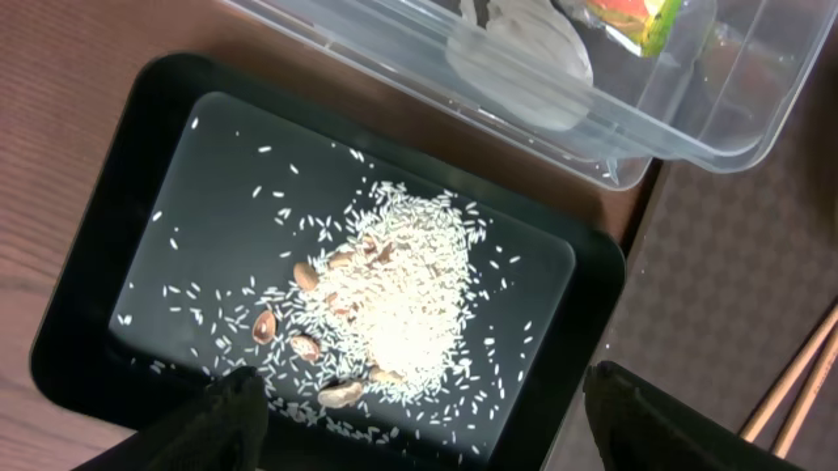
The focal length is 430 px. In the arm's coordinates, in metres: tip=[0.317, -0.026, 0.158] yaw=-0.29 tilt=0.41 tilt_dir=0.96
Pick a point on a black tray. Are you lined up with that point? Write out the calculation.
Black tray: at (94, 377)
Going straight down, the gripper lands at: (382, 272)
Offset right in the image ~ -0.160 m
Offset up in the image ~ -0.058 m
Image right, in the arm's axes = (cos(yaw), sin(yaw)) = (cos(-0.29), sin(-0.29)) = (0.958, -0.286)
Image up, in the arm's axes = (-sin(yaw), cos(yaw)) = (0.286, 0.958)
Move = offset right * image right + offset up * image up = -0.160 * (0.958, -0.286) + (-0.058) * (0.286, 0.958) = (-0.170, -0.010) m
New position = tip + move = (0.317, -0.026) + (-0.170, -0.010) = (0.147, -0.036) m
Distance to move = sqrt((-0.170)**2 + (-0.010)**2) = 0.170 m
Lined up (within 0.02 m)? 0.170 >= 0.02, so no
